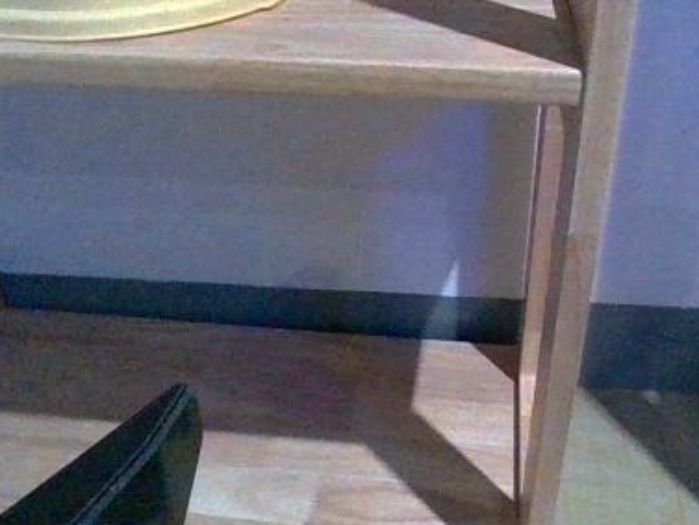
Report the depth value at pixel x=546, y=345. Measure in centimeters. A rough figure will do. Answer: 43 cm
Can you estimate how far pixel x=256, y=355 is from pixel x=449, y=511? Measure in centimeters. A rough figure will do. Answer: 28 cm
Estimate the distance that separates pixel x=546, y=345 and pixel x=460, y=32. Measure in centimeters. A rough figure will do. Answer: 18 cm
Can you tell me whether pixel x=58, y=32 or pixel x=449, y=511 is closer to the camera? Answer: pixel x=58, y=32
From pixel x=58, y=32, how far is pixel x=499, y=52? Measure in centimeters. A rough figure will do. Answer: 22 cm
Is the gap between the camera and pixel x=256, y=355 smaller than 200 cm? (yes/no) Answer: yes
